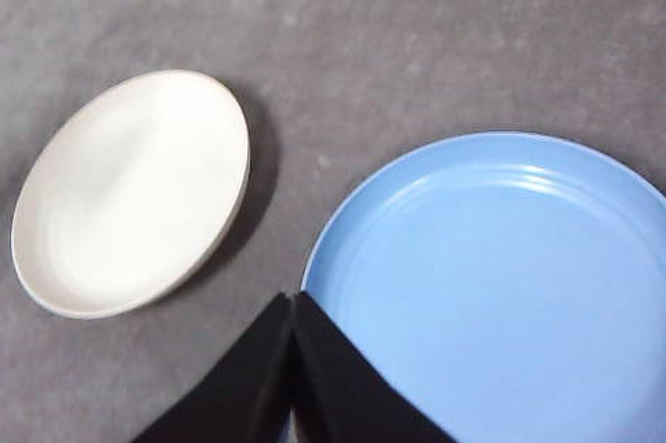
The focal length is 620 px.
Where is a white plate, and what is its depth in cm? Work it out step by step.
Location: (133, 192)
Endpoints: (30, 295), (232, 94)
Size in the image = sqrt((232 - 30)^2 + (295 - 94)^2) = 285 px
Actual size ≈ 19.4 cm
Distance = focal length * actual size / size in the image = 620 * 19.4 / 285 = 42.2 cm
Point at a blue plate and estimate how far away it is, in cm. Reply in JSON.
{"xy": [520, 283], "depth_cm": 32.9}
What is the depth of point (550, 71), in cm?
38.9
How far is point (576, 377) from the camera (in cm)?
30.0
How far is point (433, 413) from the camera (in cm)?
31.5
